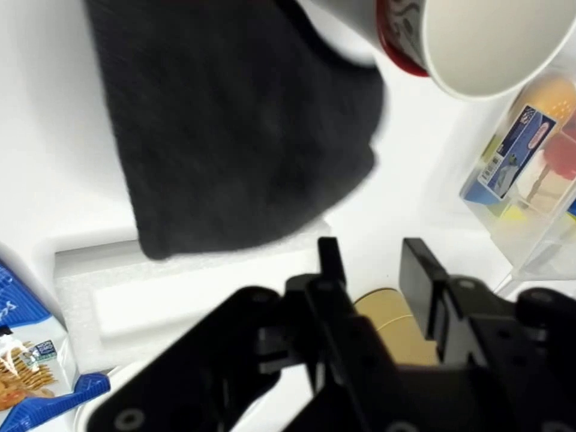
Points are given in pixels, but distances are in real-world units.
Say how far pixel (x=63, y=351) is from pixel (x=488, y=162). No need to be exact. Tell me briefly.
Approximately 0.45 m.
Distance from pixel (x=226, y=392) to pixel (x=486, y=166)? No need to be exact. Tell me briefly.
I get 0.44 m.
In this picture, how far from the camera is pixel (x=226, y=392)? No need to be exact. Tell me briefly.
It's roughly 0.10 m from the lens.
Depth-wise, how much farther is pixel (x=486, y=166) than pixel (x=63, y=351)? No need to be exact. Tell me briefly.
0.09 m behind.
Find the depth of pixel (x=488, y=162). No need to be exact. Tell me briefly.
Somewhere near 0.47 m.
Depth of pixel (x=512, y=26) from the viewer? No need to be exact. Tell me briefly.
Maybe 0.18 m.
